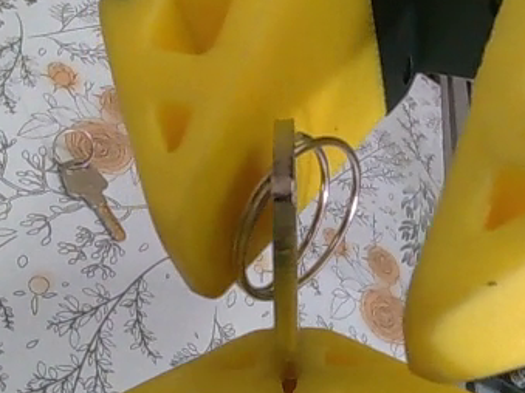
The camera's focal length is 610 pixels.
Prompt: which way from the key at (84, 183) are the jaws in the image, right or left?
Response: Right.

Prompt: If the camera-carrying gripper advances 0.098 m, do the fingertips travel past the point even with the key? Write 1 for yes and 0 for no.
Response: 0

